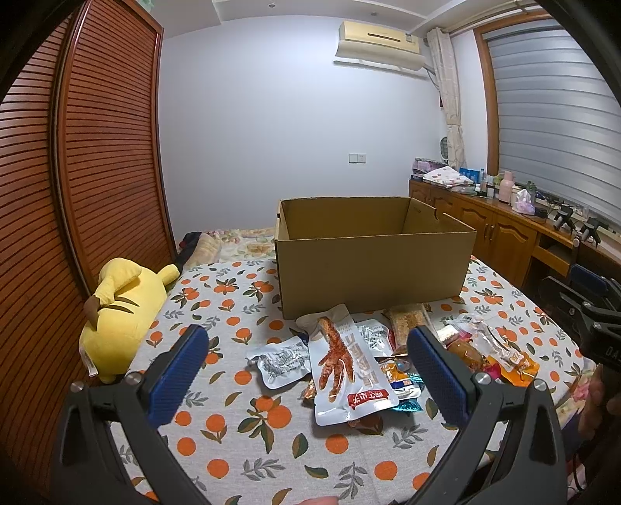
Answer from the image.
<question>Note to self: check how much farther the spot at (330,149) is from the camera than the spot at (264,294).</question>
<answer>1625 mm</answer>
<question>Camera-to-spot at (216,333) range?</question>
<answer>303 mm</answer>
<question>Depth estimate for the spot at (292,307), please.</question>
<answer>322 mm</answer>
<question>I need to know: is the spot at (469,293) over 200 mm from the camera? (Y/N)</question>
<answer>Y</answer>
